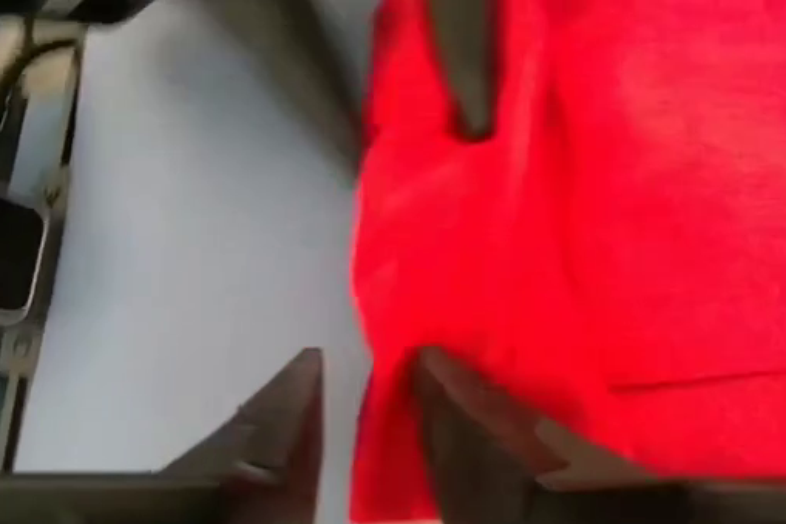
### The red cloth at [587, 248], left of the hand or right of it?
right

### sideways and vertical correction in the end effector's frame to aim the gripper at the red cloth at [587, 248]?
right 46 mm, up 24 mm

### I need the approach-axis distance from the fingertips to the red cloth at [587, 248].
7 mm

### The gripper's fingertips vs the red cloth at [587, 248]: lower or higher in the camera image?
lower

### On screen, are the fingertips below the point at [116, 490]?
no

